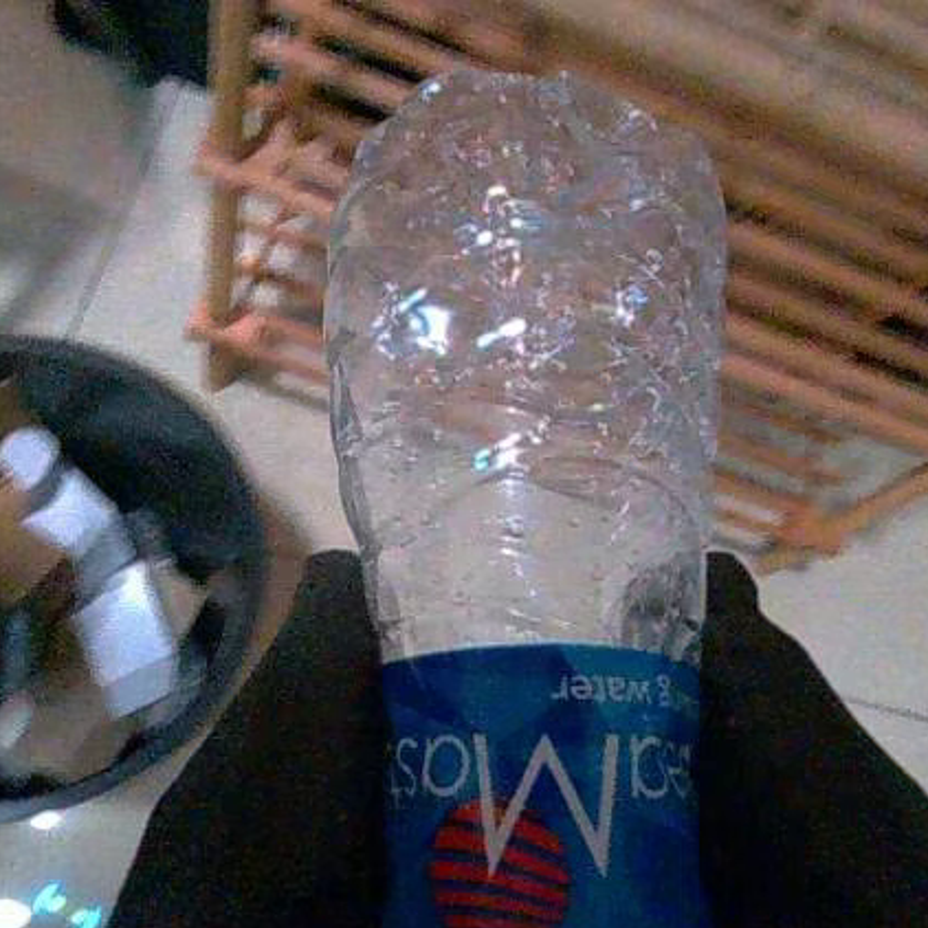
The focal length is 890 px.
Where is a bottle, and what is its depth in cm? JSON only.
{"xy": [528, 258], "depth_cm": 8.4}
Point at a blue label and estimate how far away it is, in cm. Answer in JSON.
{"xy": [544, 803], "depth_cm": 6.4}
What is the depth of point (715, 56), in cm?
38.9
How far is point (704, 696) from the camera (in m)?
0.074
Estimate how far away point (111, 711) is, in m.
0.594
